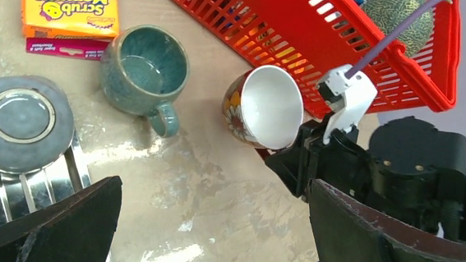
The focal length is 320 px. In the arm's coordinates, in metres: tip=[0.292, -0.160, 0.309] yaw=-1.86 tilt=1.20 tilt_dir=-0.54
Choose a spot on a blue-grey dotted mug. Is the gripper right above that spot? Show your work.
Blue-grey dotted mug: pixel (145, 71)
Going straight down, the gripper lands at: (92, 210)
Gap right in the picture ≈ 0.046 m
Gap up in the picture ≈ 0.191 m
Picture right, in the arm's axes = (cos(yaw), sin(yaw)) = (cos(-1.86), sin(-1.86)) = (-0.285, -0.958)
Picture up, in the arm's axes = (-sin(yaw), cos(yaw)) = (0.958, -0.285)
Move = gap right * picture right + gap up * picture up = 0.046 * (-0.285, -0.958) + 0.191 * (0.958, -0.285) = (0.170, -0.099) m
New position = tip + move = (0.292, -0.160) + (0.170, -0.099) = (0.462, -0.259) m
Distance to move = sqrt(0.170^2 + (-0.099)^2) = 0.197 m
Lined up (within 0.02 m)? 0.197 >= 0.02, so no
